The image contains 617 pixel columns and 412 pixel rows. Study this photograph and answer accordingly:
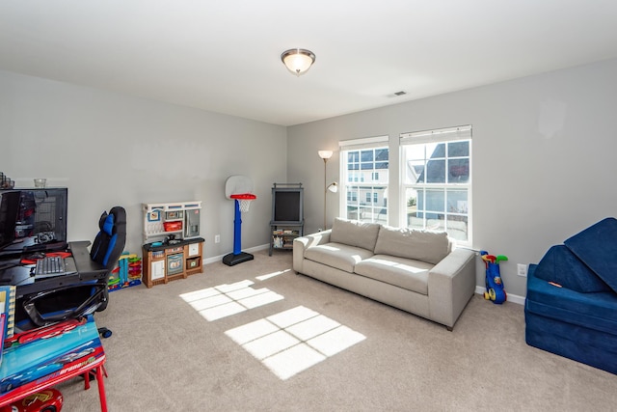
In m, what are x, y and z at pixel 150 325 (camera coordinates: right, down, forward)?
(-1.48, 1.13, 2.59)

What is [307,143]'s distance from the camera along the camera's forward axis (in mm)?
5215

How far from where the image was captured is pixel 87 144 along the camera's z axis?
10.9ft

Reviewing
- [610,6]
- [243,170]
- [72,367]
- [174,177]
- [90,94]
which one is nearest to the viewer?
[72,367]

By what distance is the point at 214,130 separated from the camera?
447 cm

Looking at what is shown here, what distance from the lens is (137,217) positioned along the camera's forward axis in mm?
3770

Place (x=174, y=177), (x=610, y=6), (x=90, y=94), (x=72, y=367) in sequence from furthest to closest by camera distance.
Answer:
(x=174, y=177) > (x=90, y=94) > (x=610, y=6) > (x=72, y=367)

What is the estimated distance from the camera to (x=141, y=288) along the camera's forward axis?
11.5 feet

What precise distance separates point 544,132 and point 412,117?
1.44 meters

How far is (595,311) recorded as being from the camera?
2023 millimetres

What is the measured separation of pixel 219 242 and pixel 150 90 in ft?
8.04

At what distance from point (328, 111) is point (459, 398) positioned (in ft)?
12.6

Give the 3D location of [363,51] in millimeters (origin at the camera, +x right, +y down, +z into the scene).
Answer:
(478, -1329, 2371)

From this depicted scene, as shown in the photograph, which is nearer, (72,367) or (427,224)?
(72,367)

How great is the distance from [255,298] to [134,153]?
2.51 m

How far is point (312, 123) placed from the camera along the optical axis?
5082mm

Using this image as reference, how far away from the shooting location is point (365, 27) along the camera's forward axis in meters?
2.00

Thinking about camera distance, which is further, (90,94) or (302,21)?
(90,94)

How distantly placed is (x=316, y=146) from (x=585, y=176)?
11.7 feet

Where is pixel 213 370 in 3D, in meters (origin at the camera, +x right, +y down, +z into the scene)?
(-0.69, 1.20, 2.01)

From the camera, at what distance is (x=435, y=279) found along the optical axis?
8.50 ft

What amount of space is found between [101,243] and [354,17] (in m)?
2.71

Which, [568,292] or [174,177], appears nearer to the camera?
[568,292]
